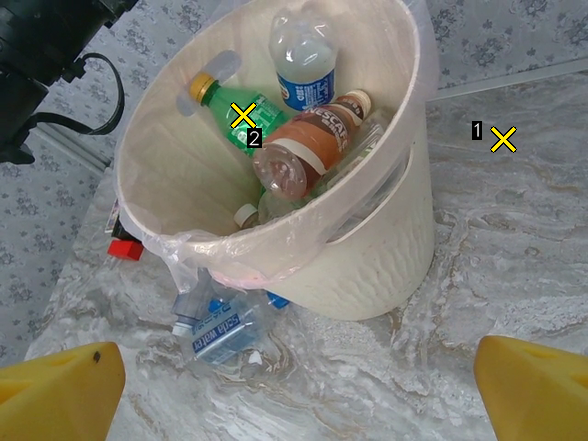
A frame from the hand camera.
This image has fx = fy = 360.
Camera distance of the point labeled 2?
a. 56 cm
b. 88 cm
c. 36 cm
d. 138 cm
c
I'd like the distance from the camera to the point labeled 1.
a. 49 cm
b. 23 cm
a
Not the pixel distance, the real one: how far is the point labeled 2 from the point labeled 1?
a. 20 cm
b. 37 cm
b
